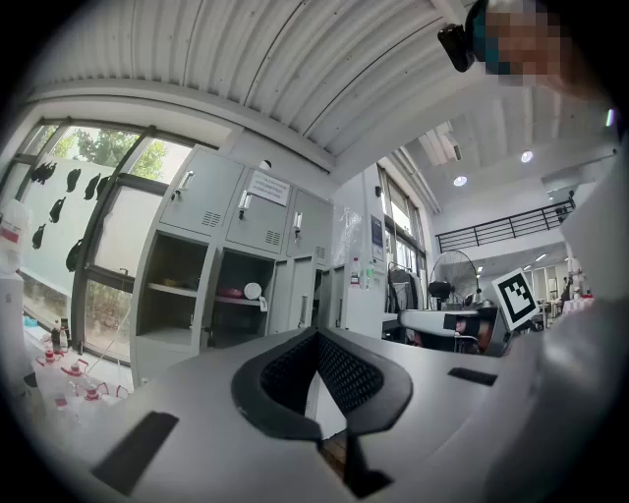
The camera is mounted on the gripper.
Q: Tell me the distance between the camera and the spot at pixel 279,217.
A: Its depth is about 75 cm.
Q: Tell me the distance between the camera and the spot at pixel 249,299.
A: Its depth is about 70 cm.
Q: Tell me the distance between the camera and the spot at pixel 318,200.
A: Its depth is about 94 cm.
